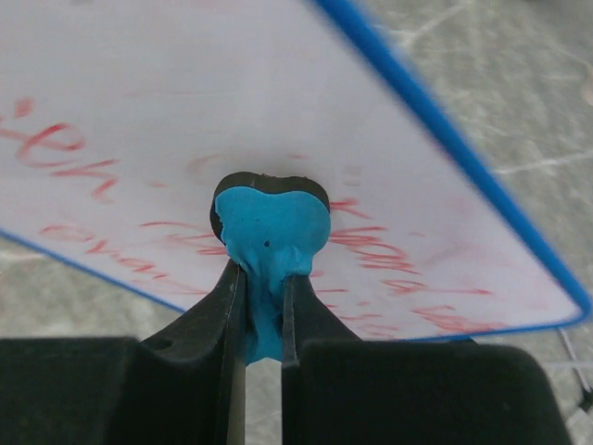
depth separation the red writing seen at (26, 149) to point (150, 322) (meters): 0.129
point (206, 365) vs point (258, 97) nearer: point (206, 365)
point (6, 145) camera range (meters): 0.154
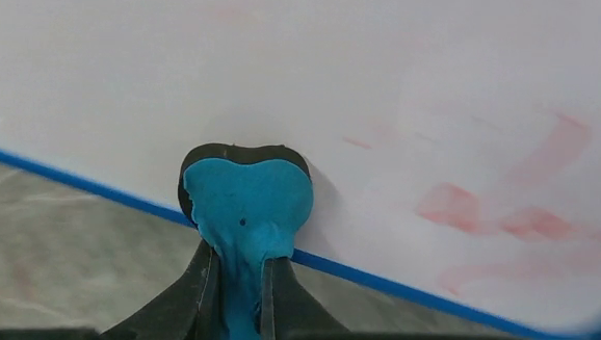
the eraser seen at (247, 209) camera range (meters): 0.123
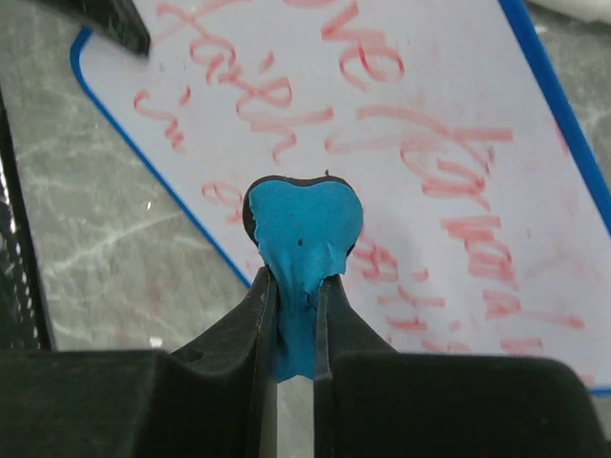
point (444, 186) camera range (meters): 0.180
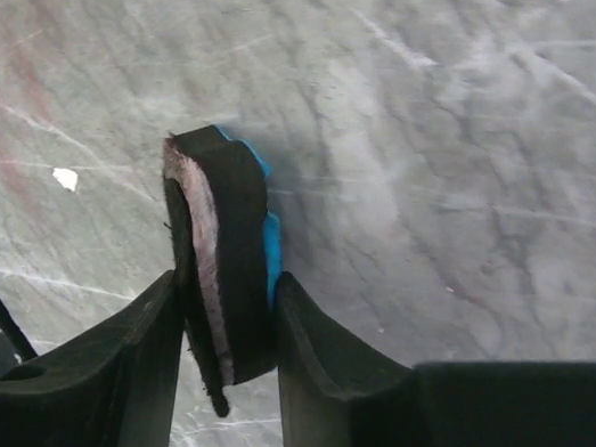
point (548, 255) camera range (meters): 0.134
